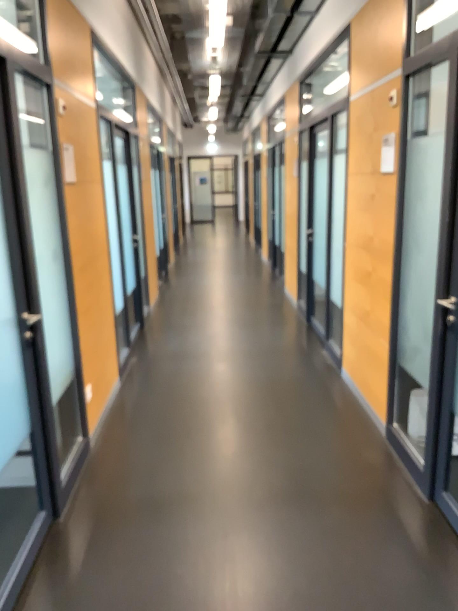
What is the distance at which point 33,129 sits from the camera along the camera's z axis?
2434 millimetres

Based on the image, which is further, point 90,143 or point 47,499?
point 90,143

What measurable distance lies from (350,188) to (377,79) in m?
0.82

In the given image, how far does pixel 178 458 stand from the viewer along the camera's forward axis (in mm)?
2996

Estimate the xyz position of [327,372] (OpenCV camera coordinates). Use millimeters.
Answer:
(812, 604, 4246)

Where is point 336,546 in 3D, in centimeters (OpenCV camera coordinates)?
(47, 107, 224)

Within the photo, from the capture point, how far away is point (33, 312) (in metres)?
2.21

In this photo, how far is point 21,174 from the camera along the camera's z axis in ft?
7.01

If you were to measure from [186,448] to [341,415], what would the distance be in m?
1.09

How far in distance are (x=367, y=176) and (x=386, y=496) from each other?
1923mm

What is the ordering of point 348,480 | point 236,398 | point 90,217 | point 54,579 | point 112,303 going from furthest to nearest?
point 112,303 > point 236,398 > point 90,217 > point 348,480 > point 54,579

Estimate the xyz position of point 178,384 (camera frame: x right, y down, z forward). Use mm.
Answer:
(-387, 674, 4074)

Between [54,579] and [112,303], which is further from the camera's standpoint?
[112,303]

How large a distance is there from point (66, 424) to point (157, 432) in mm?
747

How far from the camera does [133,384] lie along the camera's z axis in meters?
4.10

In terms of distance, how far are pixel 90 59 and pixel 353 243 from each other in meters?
2.22

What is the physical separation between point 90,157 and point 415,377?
244cm

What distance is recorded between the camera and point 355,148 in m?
3.61

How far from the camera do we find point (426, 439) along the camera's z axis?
2.48m

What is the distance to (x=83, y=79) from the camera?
3.33 meters

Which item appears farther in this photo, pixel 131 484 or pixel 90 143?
pixel 90 143

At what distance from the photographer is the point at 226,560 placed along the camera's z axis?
7.16 feet

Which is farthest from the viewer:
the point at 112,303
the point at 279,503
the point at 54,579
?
the point at 112,303
